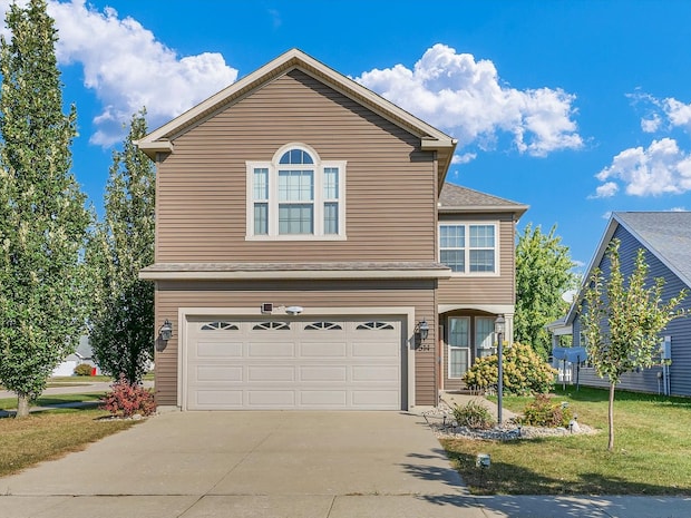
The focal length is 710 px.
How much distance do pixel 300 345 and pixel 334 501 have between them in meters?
8.31

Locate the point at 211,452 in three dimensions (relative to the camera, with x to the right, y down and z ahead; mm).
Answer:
(-2089, 3016, 10979)

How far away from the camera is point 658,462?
9981mm

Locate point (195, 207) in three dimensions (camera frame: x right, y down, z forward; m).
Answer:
(-3.46, -1.19, 16.31)

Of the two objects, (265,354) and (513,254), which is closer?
(265,354)

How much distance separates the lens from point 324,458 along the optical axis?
1039 centimetres

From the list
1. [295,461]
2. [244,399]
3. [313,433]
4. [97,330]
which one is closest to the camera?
[295,461]

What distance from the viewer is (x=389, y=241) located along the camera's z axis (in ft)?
53.0

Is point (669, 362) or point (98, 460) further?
point (669, 362)

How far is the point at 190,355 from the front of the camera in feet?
52.5

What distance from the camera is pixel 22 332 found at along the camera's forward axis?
52.5 ft

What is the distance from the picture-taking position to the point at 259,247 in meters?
16.2

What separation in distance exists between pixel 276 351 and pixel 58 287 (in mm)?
5330

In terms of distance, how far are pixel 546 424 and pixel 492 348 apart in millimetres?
9487

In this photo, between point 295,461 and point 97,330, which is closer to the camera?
point 295,461

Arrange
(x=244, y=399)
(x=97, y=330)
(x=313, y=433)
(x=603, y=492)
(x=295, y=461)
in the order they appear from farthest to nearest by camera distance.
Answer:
1. (x=97, y=330)
2. (x=244, y=399)
3. (x=313, y=433)
4. (x=295, y=461)
5. (x=603, y=492)

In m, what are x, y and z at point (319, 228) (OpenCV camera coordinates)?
(-0.60, -0.69, 16.22)

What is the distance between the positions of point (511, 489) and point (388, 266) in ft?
26.2

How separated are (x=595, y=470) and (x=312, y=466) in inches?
150

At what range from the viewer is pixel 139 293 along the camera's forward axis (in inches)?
774

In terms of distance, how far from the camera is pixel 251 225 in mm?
16237

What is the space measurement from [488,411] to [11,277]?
1099cm

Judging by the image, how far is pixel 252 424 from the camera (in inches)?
545
